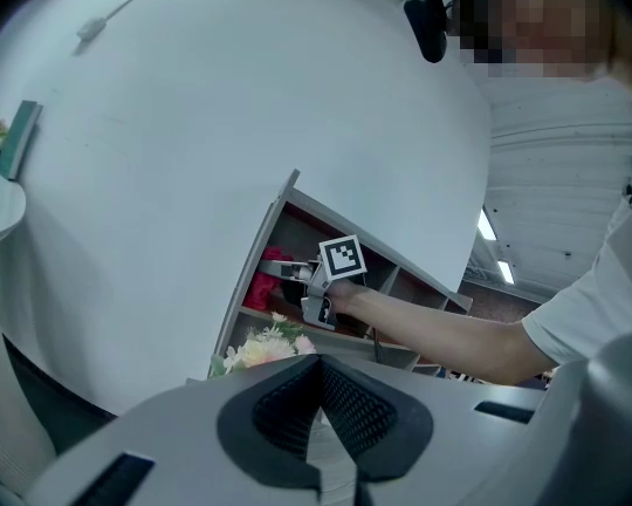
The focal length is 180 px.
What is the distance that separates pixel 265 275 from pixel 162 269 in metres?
0.27

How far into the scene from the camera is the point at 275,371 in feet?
0.26

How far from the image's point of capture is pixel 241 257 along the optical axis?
1.351ft

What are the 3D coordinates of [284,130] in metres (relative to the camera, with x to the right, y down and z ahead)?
(-0.081, -0.313, 0.406)

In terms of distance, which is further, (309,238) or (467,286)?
(467,286)

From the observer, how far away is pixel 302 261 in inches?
18.39

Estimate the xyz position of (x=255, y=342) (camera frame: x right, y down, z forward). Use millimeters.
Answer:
(-86, 124, 223)

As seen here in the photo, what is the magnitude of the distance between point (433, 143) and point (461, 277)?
688 mm

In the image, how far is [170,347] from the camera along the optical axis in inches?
14.27

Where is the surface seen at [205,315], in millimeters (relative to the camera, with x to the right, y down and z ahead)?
(-283, 154, 393)

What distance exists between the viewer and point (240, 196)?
1.296 feet

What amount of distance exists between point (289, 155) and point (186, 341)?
55.3 cm

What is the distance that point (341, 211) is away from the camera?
0.49 meters

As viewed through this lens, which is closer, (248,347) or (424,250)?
(248,347)

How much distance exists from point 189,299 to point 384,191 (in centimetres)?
63.2

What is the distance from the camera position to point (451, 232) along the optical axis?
689 millimetres

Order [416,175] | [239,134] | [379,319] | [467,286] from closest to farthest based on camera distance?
1. [379,319]
2. [239,134]
3. [416,175]
4. [467,286]

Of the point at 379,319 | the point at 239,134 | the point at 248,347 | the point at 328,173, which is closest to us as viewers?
the point at 248,347

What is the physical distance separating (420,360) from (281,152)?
0.85 meters

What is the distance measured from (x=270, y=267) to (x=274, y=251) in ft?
0.13

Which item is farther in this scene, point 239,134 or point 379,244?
point 379,244

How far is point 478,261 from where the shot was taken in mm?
3463

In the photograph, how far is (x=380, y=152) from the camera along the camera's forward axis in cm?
50.9
